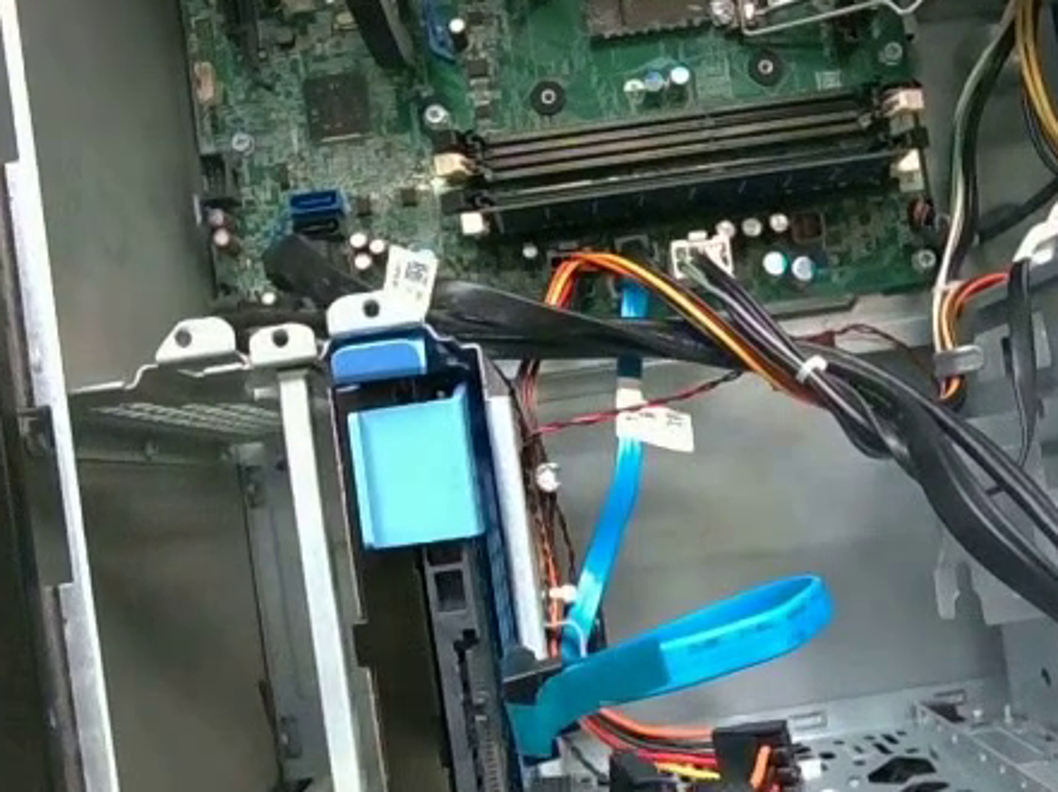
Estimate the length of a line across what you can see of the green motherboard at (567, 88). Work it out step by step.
Real span ≈ 24.0 cm
Edge pixels: (195, 88), (903, 88)
Span in the image = 903 - 195 = 708 px
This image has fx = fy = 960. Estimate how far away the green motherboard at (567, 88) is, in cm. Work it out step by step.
Depth = focal length · real span / span in the image = 960 · 24.0 / 708 = 32.5 cm
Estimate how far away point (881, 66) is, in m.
0.325
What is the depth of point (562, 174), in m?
0.318
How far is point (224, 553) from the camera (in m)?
0.310
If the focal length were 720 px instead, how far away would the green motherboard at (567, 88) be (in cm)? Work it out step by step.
Depth = focal length · real span / span in the image = 720 · 24.0 / 708 = 24.4 cm
